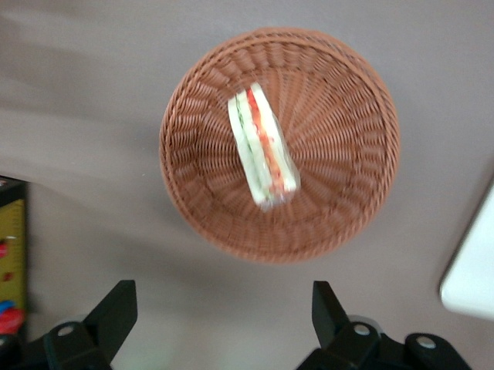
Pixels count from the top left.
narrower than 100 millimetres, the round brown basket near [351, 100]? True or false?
false
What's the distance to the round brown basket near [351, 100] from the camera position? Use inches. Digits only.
15
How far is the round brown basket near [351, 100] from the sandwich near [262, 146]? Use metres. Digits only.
0.14
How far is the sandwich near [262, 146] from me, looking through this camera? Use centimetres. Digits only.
32
